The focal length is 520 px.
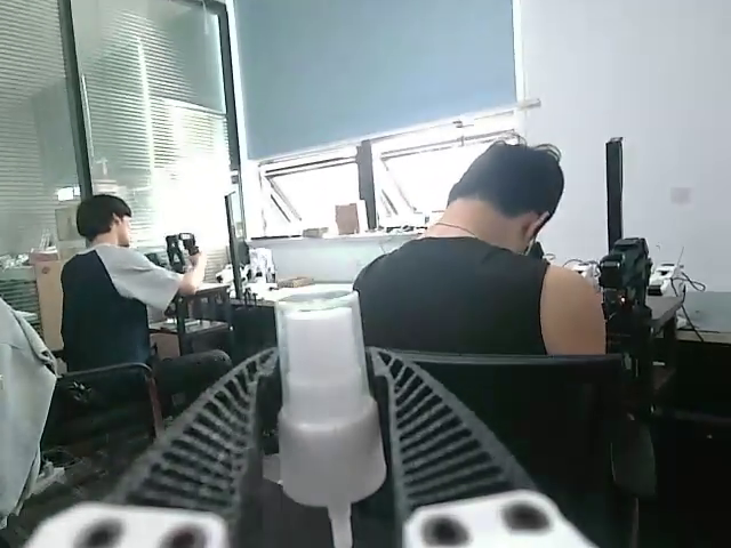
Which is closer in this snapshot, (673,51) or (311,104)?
(673,51)

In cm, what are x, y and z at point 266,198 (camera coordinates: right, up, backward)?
(-50.4, 40.5, -287.9)

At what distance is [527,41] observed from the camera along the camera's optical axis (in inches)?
73.45

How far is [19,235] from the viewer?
2.48 m

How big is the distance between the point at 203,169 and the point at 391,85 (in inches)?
50.33

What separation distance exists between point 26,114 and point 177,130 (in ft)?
2.35

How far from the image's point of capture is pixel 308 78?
2572mm

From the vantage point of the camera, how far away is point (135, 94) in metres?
2.76

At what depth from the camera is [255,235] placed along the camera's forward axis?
296.6 centimetres

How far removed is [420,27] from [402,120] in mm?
375

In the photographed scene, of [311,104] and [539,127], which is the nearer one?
[539,127]

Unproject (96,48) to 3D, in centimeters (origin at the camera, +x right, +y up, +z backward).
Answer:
(-131.5, 112.2, -262.3)

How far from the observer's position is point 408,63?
2223mm

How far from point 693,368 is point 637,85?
2.964 ft

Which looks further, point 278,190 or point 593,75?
point 278,190

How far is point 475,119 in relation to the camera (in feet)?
6.90

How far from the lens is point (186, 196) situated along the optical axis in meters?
2.98
